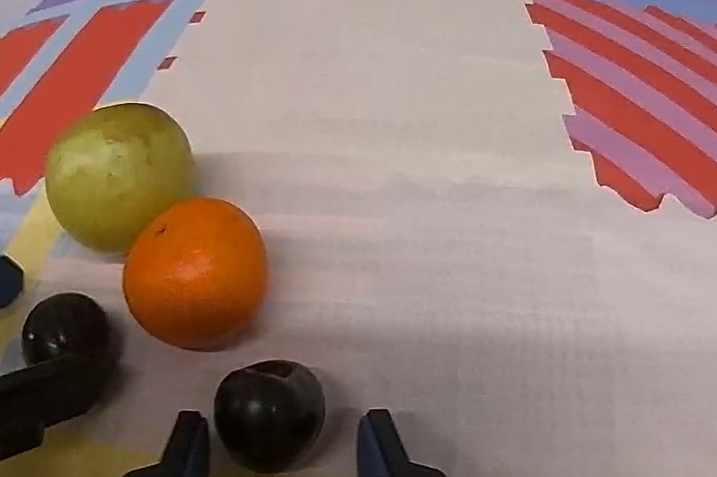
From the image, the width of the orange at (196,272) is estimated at 4.0 cm.
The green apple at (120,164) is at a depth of 14.4 cm.
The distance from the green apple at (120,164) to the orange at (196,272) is 4.4 cm.
